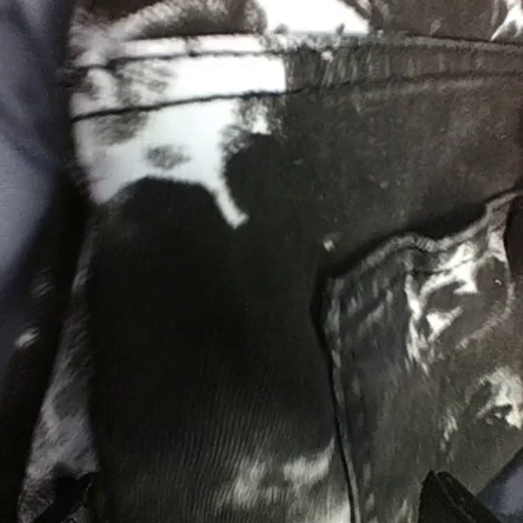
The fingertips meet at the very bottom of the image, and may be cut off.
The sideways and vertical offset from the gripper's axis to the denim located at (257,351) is 0.2cm to the left and 4.2cm up.
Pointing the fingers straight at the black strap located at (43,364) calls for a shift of 3.9cm to the left and 3.9cm up.
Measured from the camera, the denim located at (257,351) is 7.6cm away.
